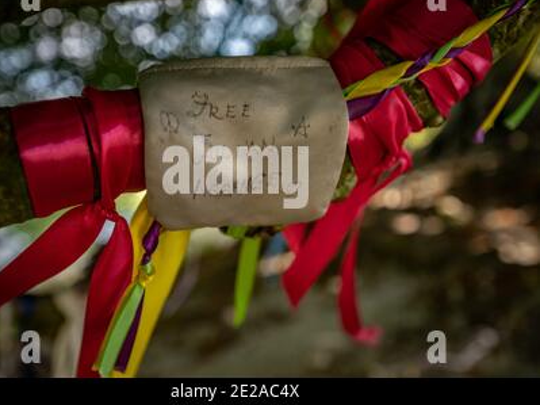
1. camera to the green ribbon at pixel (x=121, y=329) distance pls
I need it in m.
~0.710 metres
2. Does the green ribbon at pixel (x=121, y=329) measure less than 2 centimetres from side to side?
yes
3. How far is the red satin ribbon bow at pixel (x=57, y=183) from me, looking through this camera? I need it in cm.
~66.1 centimetres
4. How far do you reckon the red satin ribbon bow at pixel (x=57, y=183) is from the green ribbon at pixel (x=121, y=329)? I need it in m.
~0.106 metres
